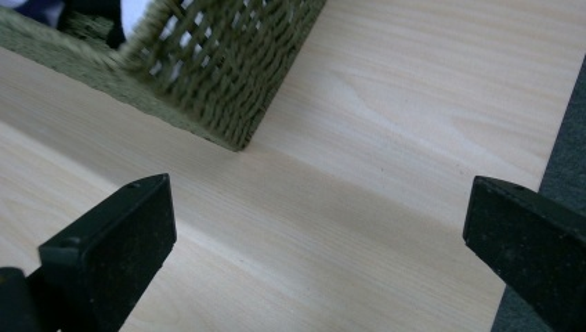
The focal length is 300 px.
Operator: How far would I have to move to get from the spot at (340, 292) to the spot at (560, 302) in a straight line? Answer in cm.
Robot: The direct distance between the spot at (340, 292) and the spot at (560, 302) works out to 13 cm.
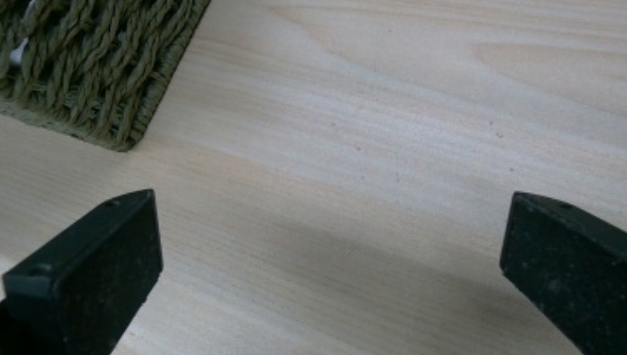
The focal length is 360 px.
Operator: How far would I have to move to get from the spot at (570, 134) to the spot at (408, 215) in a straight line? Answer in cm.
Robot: The direct distance between the spot at (570, 134) and the spot at (408, 215) works out to 6 cm.
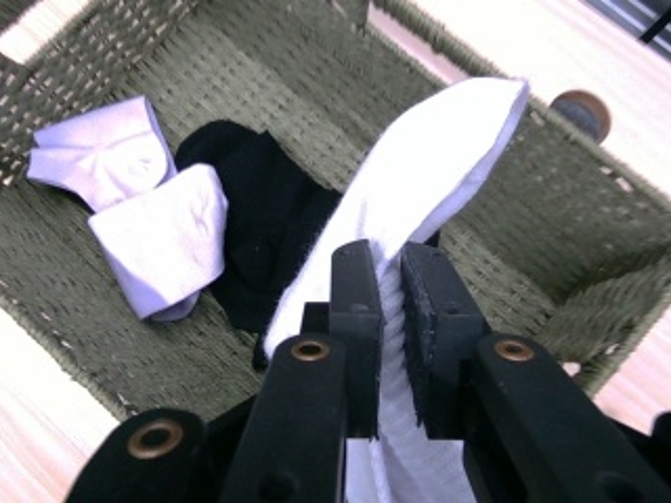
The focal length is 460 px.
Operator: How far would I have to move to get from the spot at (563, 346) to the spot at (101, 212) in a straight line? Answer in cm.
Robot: The direct distance between the spot at (563, 346) and the spot at (101, 212) works out to 31 cm.
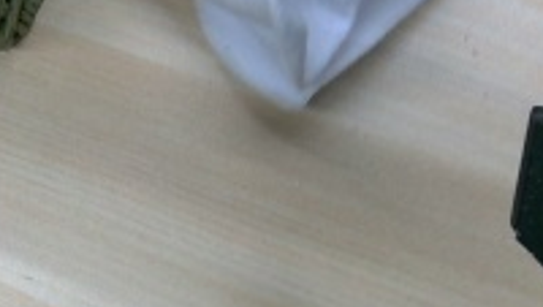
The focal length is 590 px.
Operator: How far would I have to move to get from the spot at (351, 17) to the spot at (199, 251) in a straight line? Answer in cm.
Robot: The direct distance between the spot at (351, 17) and the spot at (199, 251) works out to 8 cm.
